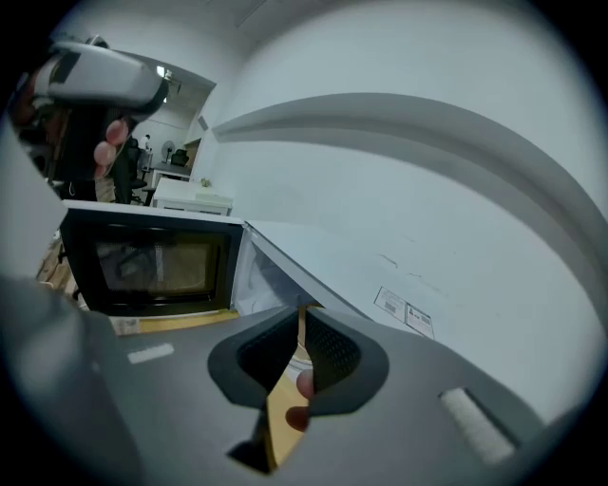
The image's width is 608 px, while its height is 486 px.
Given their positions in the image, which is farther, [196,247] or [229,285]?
[229,285]

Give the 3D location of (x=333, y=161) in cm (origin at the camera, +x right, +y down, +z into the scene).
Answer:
(13.2, -34.8, 58.2)

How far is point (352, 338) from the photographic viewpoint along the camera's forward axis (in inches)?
2.38

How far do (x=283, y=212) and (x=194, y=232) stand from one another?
586 mm

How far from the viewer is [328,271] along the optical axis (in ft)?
0.667

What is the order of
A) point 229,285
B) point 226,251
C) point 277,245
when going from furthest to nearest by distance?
point 229,285 → point 226,251 → point 277,245

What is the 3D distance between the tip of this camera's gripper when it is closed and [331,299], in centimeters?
7.0

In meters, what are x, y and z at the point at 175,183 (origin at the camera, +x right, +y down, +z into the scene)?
(-1.332, -0.587, 1.130)

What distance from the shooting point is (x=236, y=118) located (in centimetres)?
91.6

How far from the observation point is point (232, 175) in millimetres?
1200

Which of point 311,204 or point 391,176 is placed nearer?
point 391,176

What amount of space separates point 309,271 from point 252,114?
1.170 m

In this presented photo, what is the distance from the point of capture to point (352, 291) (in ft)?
0.557

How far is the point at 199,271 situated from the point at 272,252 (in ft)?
0.562

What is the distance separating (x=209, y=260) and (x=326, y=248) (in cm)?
24.5

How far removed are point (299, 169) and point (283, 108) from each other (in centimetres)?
37.8

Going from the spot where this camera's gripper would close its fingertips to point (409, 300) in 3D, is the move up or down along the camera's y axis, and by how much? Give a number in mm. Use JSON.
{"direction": "down", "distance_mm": 47}

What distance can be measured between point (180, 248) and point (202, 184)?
172.2cm

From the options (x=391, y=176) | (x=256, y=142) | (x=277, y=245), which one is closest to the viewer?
(x=277, y=245)

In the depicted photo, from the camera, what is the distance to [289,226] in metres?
0.369

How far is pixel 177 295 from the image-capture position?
24.0 centimetres

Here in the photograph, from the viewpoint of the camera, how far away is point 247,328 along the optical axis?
66mm

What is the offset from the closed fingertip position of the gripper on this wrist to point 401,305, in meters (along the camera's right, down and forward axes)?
(0.147, 0.040, 0.066)

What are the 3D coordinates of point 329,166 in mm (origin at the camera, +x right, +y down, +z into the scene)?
(113, -332, 597)

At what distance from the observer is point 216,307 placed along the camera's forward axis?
0.989ft

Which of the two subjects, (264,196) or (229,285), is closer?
(229,285)

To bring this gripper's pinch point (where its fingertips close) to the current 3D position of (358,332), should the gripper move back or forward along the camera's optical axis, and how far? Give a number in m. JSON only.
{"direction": "back", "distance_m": 0.042}
